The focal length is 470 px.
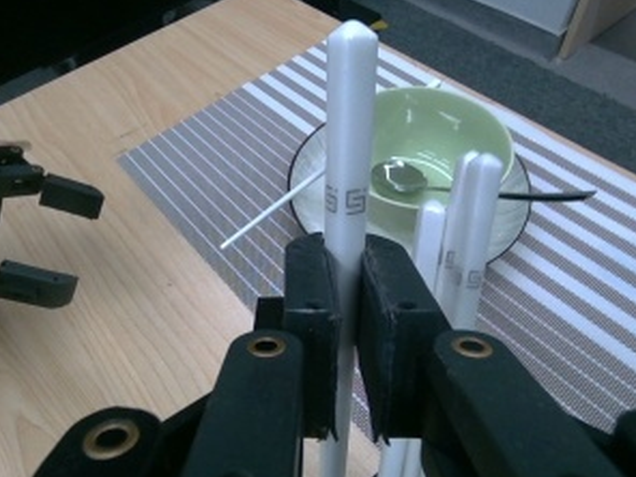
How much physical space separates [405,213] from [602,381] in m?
0.16

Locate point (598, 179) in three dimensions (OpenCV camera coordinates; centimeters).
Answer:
(22.7, -4.8, 38.5)

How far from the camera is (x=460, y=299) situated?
0.13 meters

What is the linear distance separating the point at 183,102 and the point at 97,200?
0.640 ft

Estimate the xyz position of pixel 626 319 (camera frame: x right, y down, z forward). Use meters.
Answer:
(0.203, 0.053, 0.313)

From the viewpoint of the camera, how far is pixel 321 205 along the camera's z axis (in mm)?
376

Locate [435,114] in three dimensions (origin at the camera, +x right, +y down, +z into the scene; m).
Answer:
(0.089, -0.094, 0.361)

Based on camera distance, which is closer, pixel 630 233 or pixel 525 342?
pixel 525 342

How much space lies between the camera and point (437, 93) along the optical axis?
0.35 metres

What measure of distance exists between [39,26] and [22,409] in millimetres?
1382

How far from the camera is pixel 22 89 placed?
1432mm

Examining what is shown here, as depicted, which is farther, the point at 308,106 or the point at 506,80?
the point at 506,80

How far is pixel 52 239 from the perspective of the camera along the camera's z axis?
0.38 metres

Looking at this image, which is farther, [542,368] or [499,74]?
[499,74]

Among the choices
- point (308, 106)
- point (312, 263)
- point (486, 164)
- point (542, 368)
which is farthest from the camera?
point (308, 106)

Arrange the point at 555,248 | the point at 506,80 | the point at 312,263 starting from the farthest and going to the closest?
the point at 506,80 → the point at 555,248 → the point at 312,263

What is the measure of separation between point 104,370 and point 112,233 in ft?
0.40

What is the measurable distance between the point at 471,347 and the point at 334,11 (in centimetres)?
167.3

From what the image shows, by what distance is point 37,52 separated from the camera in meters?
1.35

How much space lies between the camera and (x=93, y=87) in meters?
0.51

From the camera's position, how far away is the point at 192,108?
0.47 metres

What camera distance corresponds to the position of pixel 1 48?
1270 mm
